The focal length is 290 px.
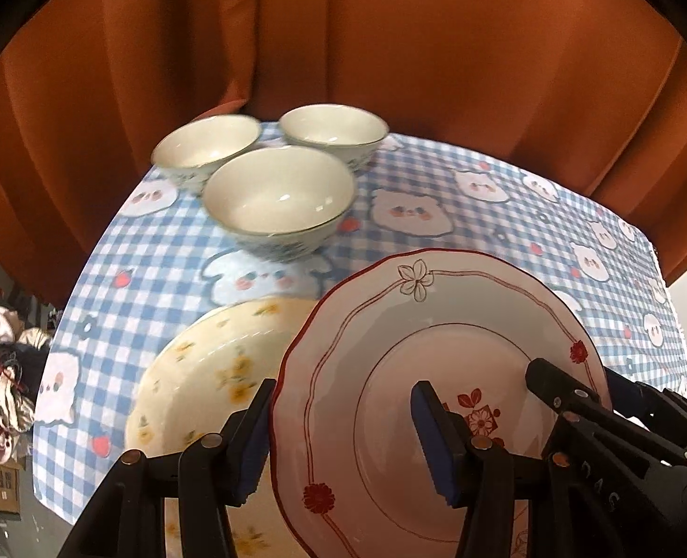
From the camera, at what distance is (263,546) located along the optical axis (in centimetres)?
12.1

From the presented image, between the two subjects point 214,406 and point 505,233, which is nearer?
point 214,406

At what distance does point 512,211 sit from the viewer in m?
0.378

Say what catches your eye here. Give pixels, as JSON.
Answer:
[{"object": "orange curtain", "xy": [390, 52]}]

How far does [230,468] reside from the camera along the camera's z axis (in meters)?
0.061

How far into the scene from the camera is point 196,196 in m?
0.311

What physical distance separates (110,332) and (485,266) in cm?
30.0

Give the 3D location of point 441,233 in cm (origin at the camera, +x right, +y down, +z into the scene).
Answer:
(11.2, -5.4, 31.8)

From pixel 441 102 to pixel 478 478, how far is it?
500 millimetres

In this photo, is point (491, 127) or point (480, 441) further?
point (491, 127)

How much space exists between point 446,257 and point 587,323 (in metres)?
0.307

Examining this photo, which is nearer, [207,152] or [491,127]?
[207,152]

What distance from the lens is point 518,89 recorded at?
339 mm

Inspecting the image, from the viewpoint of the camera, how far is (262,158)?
251 mm

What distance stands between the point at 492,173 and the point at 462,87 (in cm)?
16.1

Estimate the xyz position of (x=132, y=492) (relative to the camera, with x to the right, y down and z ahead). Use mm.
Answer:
(-53, 50, 41)

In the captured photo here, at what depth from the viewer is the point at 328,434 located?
0.332ft

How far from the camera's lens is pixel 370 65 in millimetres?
348
